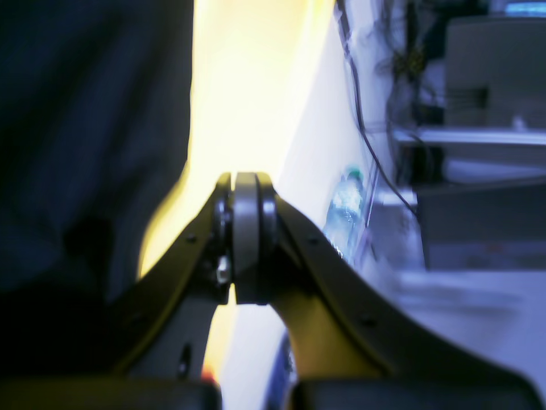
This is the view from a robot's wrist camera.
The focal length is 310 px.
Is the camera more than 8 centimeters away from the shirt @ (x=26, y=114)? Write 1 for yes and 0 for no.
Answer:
1
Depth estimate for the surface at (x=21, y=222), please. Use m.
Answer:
0.171 meters.
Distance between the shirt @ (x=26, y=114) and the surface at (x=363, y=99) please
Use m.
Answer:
0.726 meters.
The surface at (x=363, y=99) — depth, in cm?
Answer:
76.7 centimeters.
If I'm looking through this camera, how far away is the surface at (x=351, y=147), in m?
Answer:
0.730 meters.
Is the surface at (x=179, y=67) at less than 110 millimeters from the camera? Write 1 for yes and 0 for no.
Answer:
0
